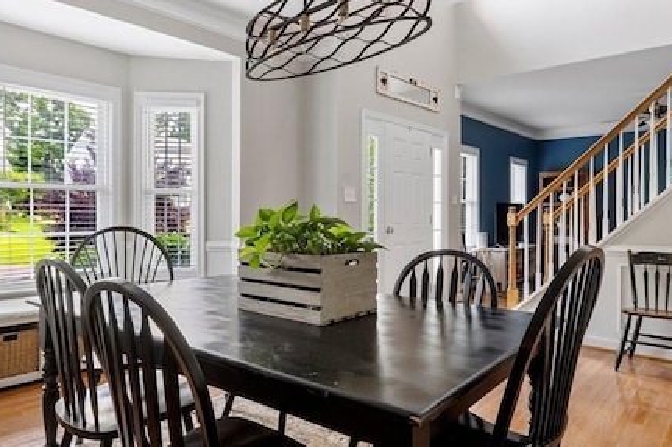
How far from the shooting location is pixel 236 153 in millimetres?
4169

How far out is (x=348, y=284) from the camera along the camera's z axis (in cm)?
173

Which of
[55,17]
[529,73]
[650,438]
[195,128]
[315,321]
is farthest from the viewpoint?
[529,73]

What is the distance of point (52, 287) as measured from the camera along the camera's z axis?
5.35 feet

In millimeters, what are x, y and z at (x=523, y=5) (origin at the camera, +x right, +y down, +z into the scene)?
(1972, -2286, 5458)

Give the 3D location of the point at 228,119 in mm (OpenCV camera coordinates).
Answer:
(-908, -875, 4367)

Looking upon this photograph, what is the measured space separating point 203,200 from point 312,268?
115 inches

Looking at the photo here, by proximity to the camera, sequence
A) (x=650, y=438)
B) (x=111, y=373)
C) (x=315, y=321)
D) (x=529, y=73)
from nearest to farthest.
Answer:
(x=111, y=373) → (x=315, y=321) → (x=650, y=438) → (x=529, y=73)

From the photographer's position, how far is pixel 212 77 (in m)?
4.38

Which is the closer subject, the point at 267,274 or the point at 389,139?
the point at 267,274

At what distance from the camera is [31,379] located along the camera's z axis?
3.35 metres

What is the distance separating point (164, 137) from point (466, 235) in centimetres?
491

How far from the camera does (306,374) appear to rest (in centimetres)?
116

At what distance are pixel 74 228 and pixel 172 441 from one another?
3434 mm

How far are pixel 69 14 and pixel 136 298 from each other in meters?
3.05

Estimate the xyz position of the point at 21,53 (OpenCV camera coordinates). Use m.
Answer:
(-2.24, -1.20, 3.73)

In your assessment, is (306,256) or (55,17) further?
(55,17)

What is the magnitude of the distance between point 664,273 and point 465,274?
2660 mm

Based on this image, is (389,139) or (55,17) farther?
(389,139)

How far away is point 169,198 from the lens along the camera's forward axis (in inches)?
171

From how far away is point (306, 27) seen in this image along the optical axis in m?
1.85

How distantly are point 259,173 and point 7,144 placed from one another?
71.3 inches

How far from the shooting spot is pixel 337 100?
14.6 feet
